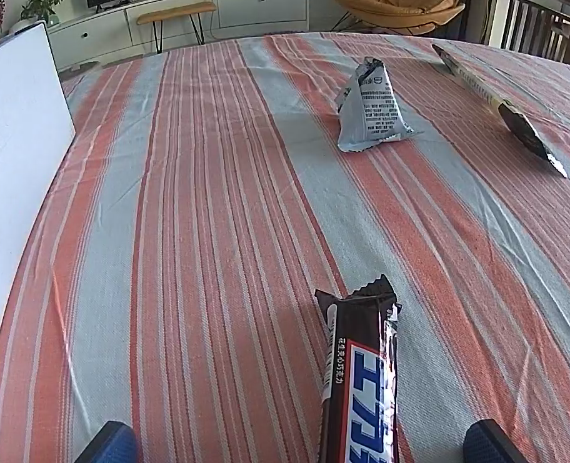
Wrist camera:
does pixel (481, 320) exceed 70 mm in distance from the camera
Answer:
Yes.
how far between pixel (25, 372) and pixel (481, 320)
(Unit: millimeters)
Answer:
185
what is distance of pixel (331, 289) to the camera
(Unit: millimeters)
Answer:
148
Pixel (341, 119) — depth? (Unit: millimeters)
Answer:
225
